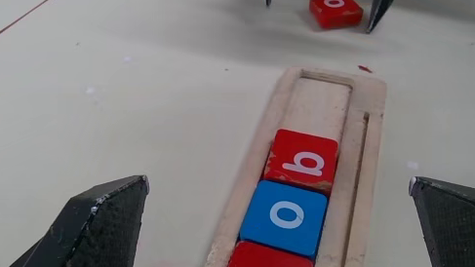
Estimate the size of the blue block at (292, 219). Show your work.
Physical size ≈ 3.1 cm
Endpoints: (249, 207), (321, 227)
Size in the image = √((321 - 249)² + (227 - 207)²) = 75 px
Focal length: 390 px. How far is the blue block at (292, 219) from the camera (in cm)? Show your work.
Depth = focal length × physical size / size in the image = 390 × 3.1 / 75 = 16.1 cm
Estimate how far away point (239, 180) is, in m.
0.178
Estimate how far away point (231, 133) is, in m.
0.201
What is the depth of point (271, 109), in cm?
20.9
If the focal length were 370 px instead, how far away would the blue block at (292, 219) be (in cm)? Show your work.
Depth = focal length × physical size / size in the image = 370 × 3.1 / 75 = 15.3 cm
